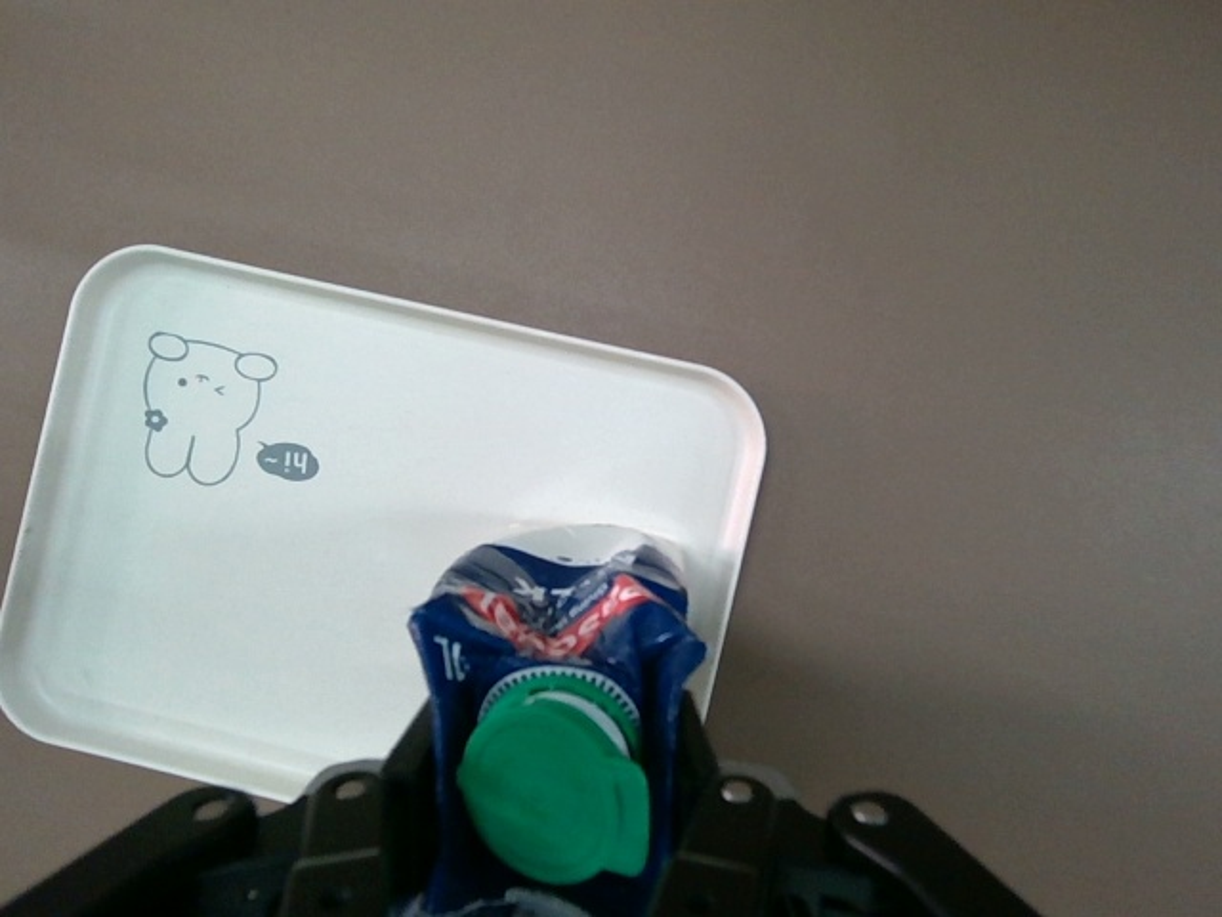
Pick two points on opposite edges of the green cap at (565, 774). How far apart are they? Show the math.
Actual size ~ 3.0 cm
Edge pixels: (461, 790), (638, 764)
Size in pixels = sqrt((638 - 461)**2 + (790 - 764)**2) = 179 px
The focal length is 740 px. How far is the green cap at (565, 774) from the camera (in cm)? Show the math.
Depth = focal length * actual size / size in pixels = 740 * 3.0 / 179 = 12.4 cm
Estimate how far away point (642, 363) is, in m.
0.319
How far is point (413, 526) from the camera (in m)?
0.321
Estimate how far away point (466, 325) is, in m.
0.322
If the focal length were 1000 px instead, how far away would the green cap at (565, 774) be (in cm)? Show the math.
Depth = focal length * actual size / size in pixels = 1000 * 3.0 / 179 = 16.8 cm
